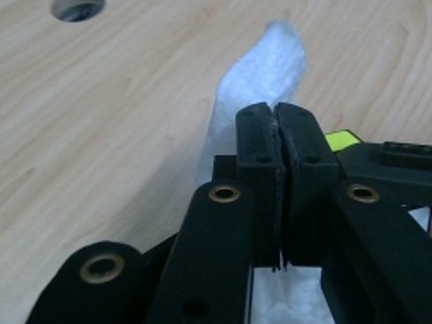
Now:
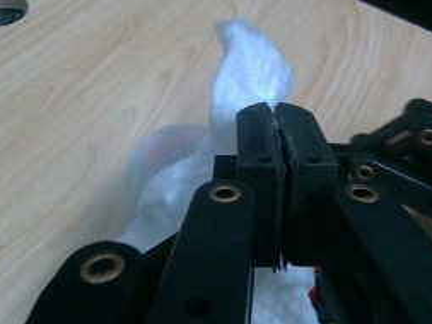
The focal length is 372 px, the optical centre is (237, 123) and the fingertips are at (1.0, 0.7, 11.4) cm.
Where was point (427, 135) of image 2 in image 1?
out of view
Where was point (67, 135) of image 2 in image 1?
[146, 125]
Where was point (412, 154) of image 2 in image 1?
out of view
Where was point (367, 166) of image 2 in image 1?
out of view
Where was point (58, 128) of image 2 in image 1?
[138, 119]
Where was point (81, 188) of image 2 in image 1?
[160, 177]
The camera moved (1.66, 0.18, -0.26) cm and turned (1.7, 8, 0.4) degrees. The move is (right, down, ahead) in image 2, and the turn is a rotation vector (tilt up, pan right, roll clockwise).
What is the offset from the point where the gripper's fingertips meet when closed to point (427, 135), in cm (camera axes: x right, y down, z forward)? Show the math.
In image 1: out of view, so can't triangulate
Depth by eye ≈ 11.2 cm
Right of the camera = (x − centre x) × depth ÷ focal length = (427 − 237) × 11.2 ÷ 372 = 5.7 cm
Down from the camera = (y − centre y) × depth ÷ focal length = (135 − 123) × 11.2 ÷ 372 = 0.4 cm
Offset = (right, down, depth) − fingertips = (5.7, 0.4, 11.2) − (1.0, 0.7, 11.4) = (4.7, -0.3, -0.2) cm
Would the fingertips close on that exact spot? maybe
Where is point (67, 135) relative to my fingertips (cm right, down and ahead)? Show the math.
In image 1: (146, 125)
Lens distortion: small
Corrected for the turn = (146, 125) rotated by (-1.7, -8, -0.4) degrees = (89, 137)
Parallax in x = 89 − 67 = 22 px
Pixels from centre = 89 − 237 = -148 px
Depth = (focal length × move right − pixels from centre × move ahead) ÷ parallax = (372 × 1.66 − (-148) × (-0.26)) ÷ 22 = (617.52 − 38.48) ÷ 22 = 579.04 ÷ 22 = 26.3 cm
Right of the camera = (x − centre x) × depth ÷ focal length = (67 − 237) × 26.3 ÷ 372 = -12.0 cm
Down from the camera = (y − centre y) × depth ÷ focal length = (135 − 123) × 26.3 ÷ 372 = 0.8 cm
Offset = (right, down, depth) − fingertips = (-12.0, 0.8, 26.3) − (1.0, 0.7, 11.4) = (-13.0, 0.1, 14.9) cm
Would the fingertips close on that exact spot? no
